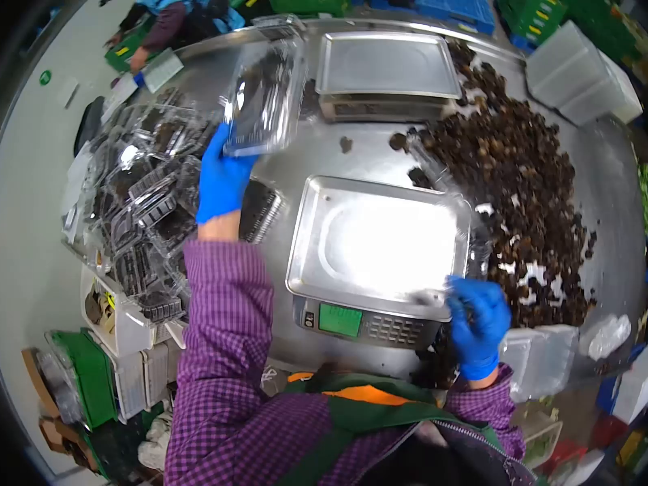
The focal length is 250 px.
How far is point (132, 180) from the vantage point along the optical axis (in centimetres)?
58.8

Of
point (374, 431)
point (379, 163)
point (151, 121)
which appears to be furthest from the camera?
point (151, 121)

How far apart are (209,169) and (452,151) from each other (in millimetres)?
528

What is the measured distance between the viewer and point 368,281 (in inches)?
17.74

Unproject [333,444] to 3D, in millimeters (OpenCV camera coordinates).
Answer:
(5, 192, 179)

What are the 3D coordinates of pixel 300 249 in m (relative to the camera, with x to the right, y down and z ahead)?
(-0.046, 0.013, 0.477)

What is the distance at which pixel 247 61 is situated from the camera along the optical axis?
32.0 centimetres

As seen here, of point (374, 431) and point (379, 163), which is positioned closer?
point (374, 431)

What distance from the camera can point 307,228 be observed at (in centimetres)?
47.9

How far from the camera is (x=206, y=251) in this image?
30.1 centimetres

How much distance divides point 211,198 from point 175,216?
37.8 cm

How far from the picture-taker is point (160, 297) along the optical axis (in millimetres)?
609

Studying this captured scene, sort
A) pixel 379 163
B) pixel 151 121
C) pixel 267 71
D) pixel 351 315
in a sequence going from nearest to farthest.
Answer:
pixel 267 71, pixel 351 315, pixel 379 163, pixel 151 121

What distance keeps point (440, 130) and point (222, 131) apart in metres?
0.495

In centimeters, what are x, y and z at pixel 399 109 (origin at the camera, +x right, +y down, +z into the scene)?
(17.8, -32.3, 51.8)

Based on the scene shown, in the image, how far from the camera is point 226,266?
314mm

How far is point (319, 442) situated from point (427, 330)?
0.355 m

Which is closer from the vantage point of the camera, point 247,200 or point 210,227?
point 210,227

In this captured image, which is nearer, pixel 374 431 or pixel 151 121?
pixel 374 431

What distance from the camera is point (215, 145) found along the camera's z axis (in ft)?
1.013

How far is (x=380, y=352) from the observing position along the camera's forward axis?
0.536 m

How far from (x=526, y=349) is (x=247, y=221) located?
0.728 metres

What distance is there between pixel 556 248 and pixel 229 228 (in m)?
0.747
